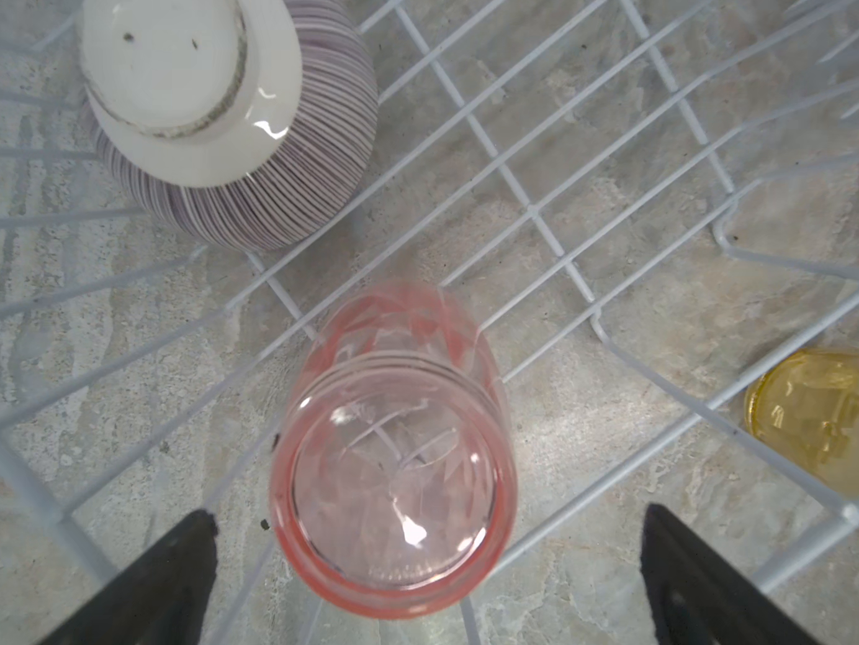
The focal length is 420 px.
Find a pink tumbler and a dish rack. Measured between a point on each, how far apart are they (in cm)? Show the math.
Pink tumbler: pixel (395, 543), depth ≈ 10.6 cm
Dish rack: pixel (854, 79), depth ≈ 20.8 cm
Offset in the image plane ≈ 27.4 cm
Depth offset = 20.8 - 10.6 = 10.2 cm
Total distance = sqrt(offset in the image plane^2 + depth offset^2) = sqrt(27.4^2 + 10.2^2) = 29.2 cm
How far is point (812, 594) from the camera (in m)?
0.24
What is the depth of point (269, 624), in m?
0.23
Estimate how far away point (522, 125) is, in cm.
20.6
